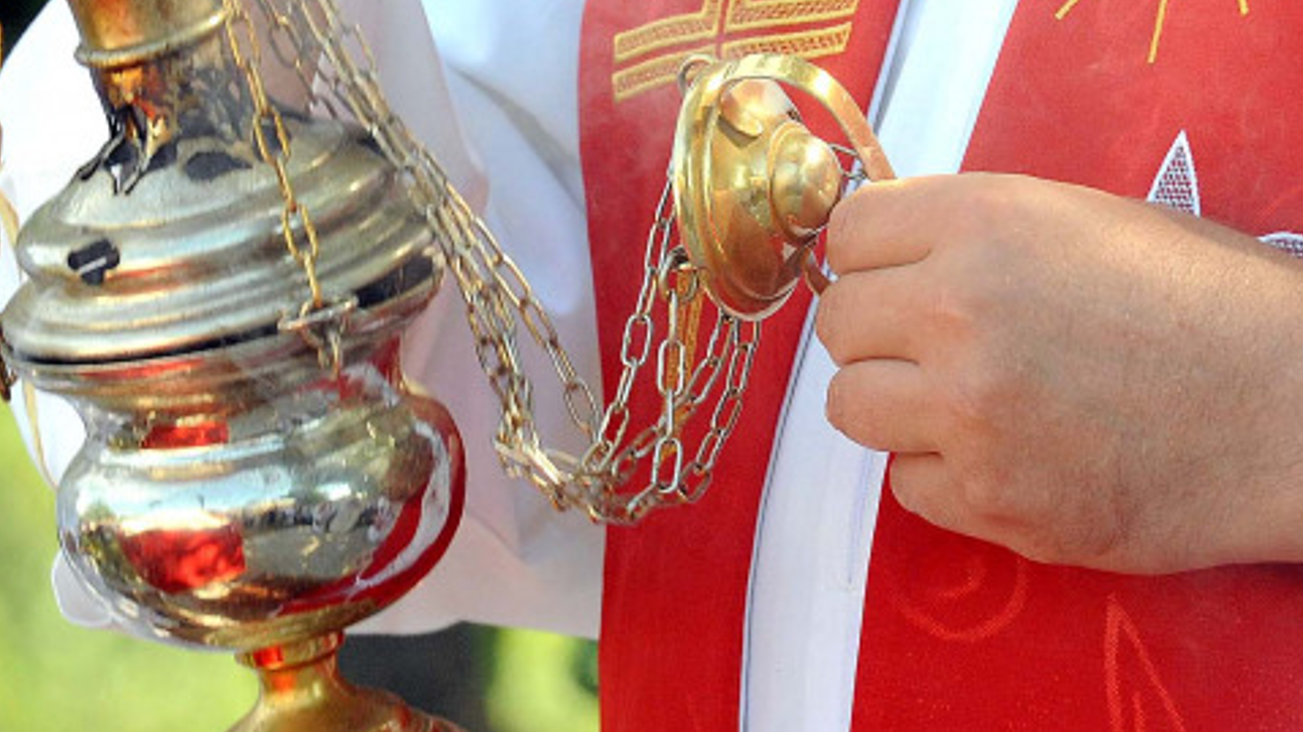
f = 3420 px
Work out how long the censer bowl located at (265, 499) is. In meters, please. 0.080
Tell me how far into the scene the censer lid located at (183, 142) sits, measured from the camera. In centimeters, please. 67.3
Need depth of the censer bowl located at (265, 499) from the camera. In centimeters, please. 65.9
